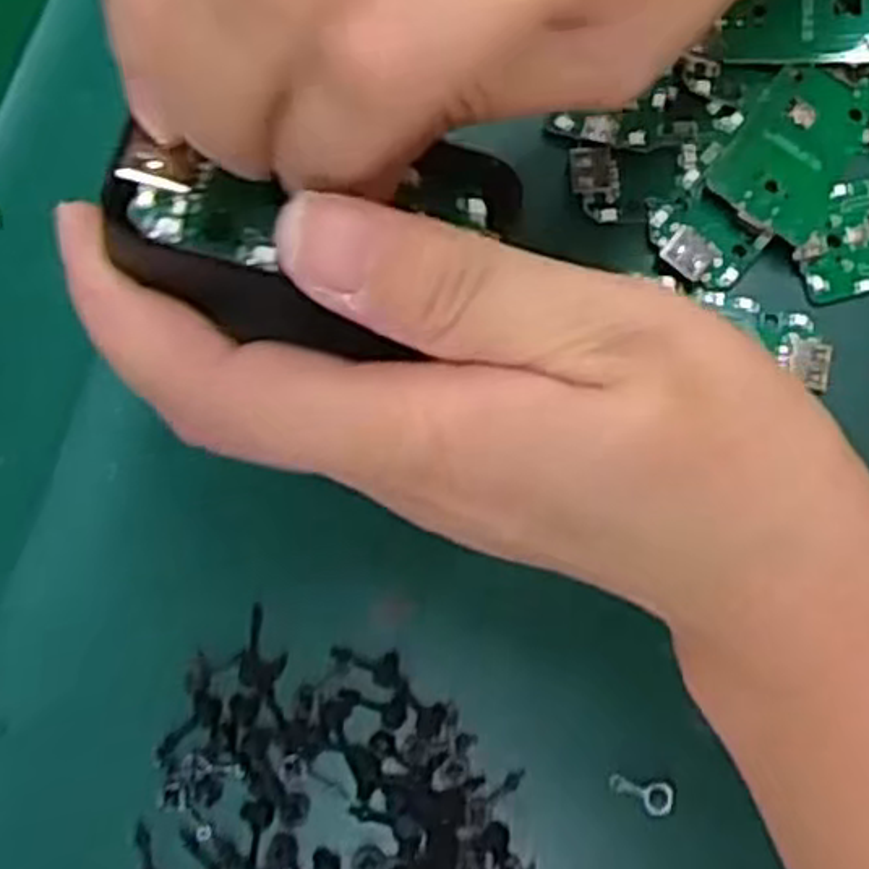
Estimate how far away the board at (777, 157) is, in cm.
31.1
